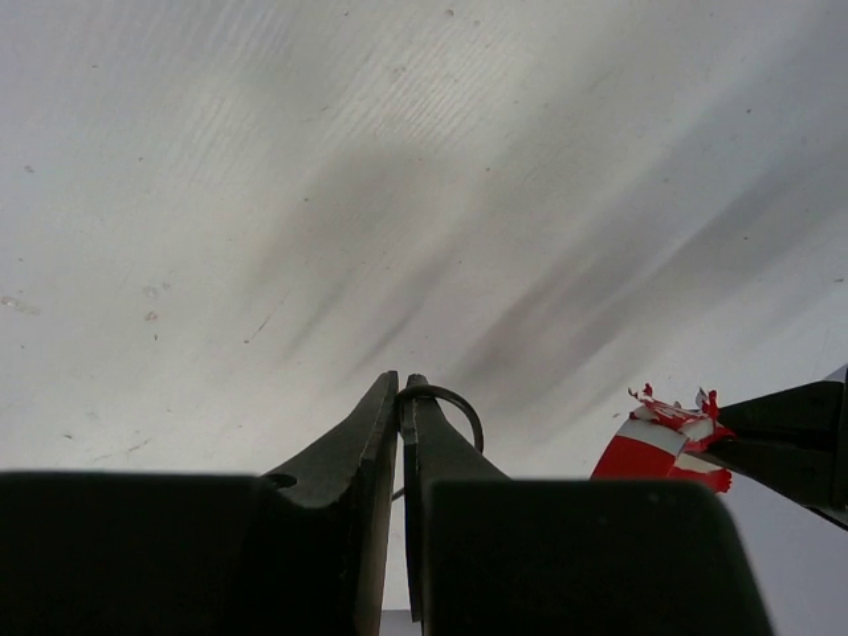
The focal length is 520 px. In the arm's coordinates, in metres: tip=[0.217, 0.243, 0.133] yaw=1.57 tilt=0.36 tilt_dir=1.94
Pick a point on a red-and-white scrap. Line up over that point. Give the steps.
Red-and-white scrap: pixel (659, 449)
Spot straight below the gripper: (325, 189)
Error right in the picture ≈ 0.100 m
Error up in the picture ≈ -0.062 m
Picture right, in the arm's axes = (cos(yaw), sin(yaw)) = (cos(1.57), sin(1.57)) = (0.001, 1.000)
Picture up, in the arm's axes = (-sin(yaw), cos(yaw)) = (-1.000, 0.001)
Move = error right * picture right + error up * picture up = 0.100 * (0.001, 1.000) + (-0.062) * (-1.000, 0.001) = (0.062, 0.100) m
New position = tip + move = (0.217, 0.243) + (0.062, 0.100) = (0.279, 0.343) m
Distance to move = sqrt(0.062^2 + 0.100^2) = 0.118 m
Lined up before the move (within 0.02 m)? 0.118 >= 0.02, so no
